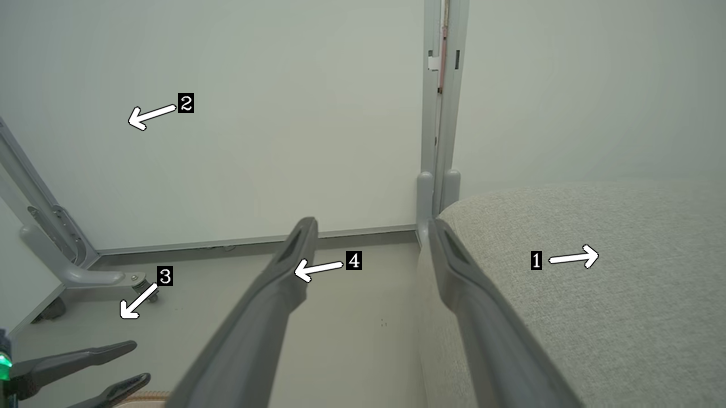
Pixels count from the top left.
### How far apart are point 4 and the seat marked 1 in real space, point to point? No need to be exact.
Around 28 cm.

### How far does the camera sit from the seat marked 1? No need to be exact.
Around 25 cm.

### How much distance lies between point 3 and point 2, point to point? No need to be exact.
Around 48 cm.

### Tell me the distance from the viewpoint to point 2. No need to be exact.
Around 60 cm.

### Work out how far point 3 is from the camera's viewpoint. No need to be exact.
Around 67 cm.

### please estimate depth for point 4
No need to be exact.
Around 9 cm.

